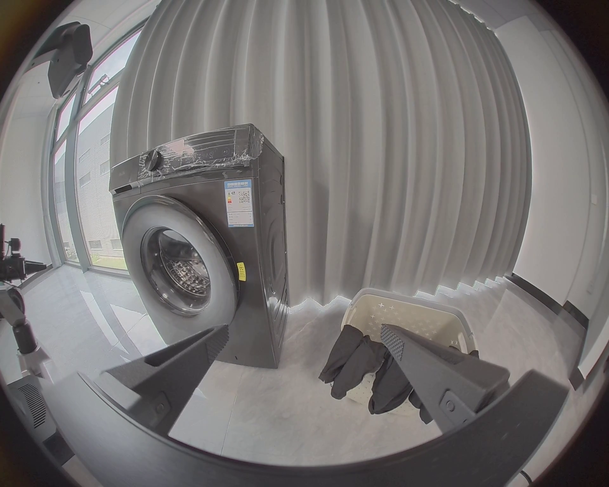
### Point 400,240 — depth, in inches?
around 33 in

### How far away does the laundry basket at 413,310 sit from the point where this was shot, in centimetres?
around 49 cm

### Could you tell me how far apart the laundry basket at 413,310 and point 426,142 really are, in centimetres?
around 86 cm

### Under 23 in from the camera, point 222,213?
yes

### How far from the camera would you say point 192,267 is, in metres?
around 0.52 m

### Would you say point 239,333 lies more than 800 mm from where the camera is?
no

